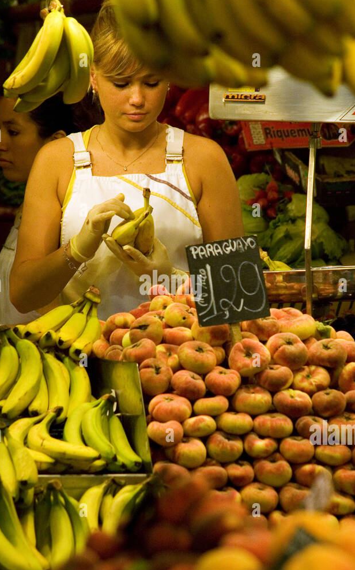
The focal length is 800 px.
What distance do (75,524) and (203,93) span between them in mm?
4017

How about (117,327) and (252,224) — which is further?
(252,224)

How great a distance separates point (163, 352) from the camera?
2.07 m

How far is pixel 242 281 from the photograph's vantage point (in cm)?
207

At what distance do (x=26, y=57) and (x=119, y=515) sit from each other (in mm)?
1802

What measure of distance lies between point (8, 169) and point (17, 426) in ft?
8.59

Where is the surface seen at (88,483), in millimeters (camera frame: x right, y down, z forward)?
(-207, 459, 1830)

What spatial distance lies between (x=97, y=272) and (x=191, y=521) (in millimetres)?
2227

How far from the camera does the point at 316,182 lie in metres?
5.16

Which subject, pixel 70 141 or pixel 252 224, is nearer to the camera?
pixel 70 141

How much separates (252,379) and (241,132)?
3.33 meters

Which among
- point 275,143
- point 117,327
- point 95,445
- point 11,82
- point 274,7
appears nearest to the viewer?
point 274,7

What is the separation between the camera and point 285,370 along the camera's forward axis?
78.8 inches

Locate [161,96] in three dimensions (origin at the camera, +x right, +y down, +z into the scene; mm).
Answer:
(-62, -708, 3026)

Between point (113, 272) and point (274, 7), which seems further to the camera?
point (113, 272)

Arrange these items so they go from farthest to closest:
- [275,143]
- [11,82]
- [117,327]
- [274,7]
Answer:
[275,143], [11,82], [117,327], [274,7]

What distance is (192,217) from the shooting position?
3162 millimetres

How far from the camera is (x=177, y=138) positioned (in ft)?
10.6

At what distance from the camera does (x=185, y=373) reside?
198cm

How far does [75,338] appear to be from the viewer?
2390mm

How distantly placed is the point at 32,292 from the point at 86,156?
595mm

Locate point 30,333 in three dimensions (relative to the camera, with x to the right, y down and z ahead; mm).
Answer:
(-439, 144, 2368)

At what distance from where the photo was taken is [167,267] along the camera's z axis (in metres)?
2.93
